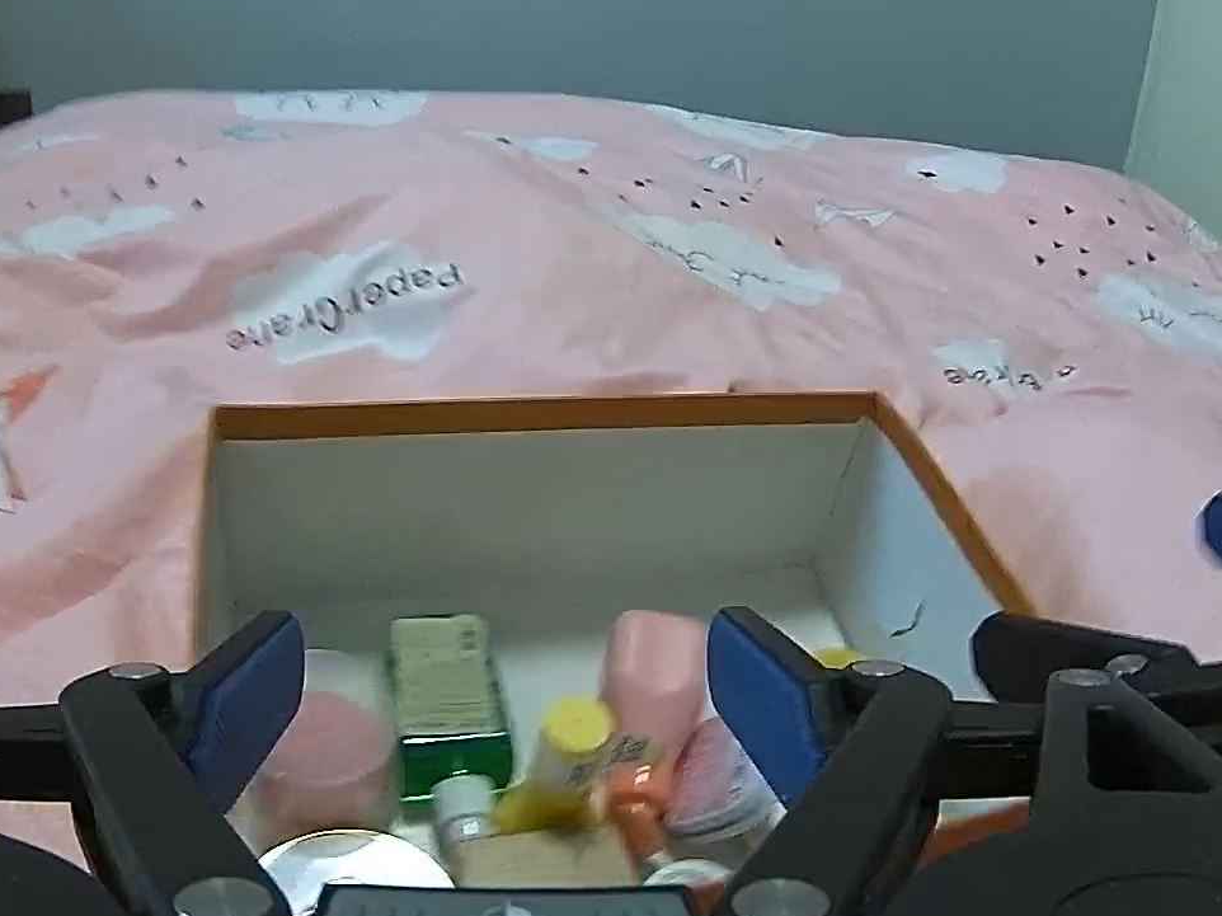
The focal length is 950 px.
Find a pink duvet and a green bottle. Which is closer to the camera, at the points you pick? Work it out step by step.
Pink duvet: pixel (375, 266), depth ≈ 68.3 cm
Green bottle: pixel (451, 704), depth ≈ 36.3 cm
Depths: 36.3 < 68.3
Closer: green bottle
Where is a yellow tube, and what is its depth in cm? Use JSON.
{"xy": [565, 761], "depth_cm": 29.7}
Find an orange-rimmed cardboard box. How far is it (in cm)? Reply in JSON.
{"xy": [540, 414], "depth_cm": 39.2}
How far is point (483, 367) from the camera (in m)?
0.627
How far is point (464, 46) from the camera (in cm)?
208.1
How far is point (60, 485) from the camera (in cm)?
46.1
